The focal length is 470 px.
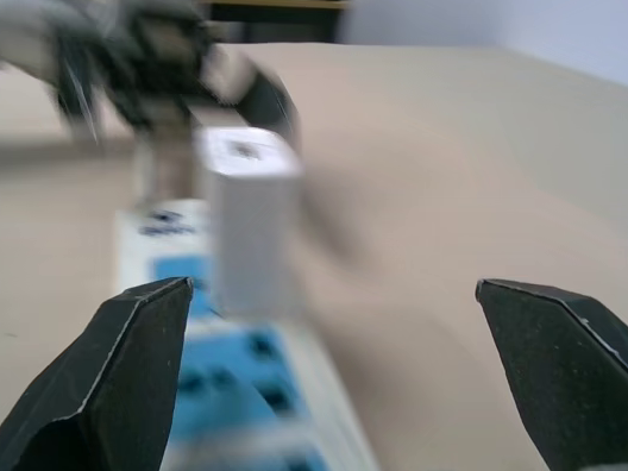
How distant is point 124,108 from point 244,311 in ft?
0.473

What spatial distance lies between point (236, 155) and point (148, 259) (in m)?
0.074

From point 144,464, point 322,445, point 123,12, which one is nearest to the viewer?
point 144,464

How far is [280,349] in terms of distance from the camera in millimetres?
158

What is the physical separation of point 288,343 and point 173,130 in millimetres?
146

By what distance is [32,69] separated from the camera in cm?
28.7

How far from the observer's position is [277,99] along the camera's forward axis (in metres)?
0.243

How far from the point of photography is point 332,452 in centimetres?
13.0

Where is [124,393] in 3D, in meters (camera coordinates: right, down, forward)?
(-0.026, 0.022, 0.064)

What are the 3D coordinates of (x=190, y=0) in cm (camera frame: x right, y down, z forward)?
(-6.1, -11.7, 23.2)

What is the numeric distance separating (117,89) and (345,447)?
0.677 feet

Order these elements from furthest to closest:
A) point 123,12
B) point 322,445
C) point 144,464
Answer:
point 123,12 → point 322,445 → point 144,464

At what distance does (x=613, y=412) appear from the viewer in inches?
2.54

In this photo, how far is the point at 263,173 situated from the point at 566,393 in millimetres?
98

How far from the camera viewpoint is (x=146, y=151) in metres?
0.256

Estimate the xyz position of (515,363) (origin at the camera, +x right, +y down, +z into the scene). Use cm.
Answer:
(3.8, 2.4, 8.9)

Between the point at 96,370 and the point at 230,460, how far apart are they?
0.063m

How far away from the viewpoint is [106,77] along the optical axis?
242mm

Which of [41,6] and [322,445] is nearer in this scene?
[322,445]

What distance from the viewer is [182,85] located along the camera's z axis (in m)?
0.244

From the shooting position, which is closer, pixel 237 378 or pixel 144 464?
pixel 144 464

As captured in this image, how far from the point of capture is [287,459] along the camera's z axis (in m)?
0.119

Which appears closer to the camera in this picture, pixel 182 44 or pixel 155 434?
pixel 155 434
